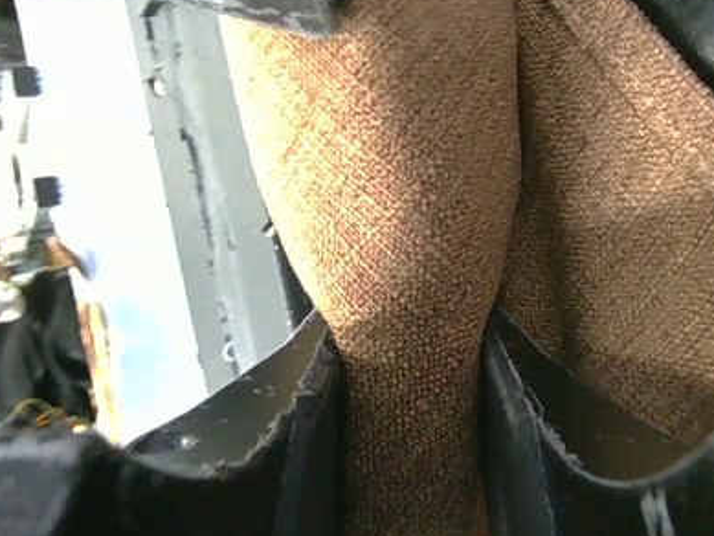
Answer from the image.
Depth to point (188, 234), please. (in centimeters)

32.5 centimeters

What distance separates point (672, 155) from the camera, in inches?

3.8 inches

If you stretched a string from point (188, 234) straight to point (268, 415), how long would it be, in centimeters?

24.9 centimeters

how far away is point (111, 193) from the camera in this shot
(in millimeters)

477 millimeters

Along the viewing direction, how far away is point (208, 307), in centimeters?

32.2 centimeters

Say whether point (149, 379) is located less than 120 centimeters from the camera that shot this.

yep

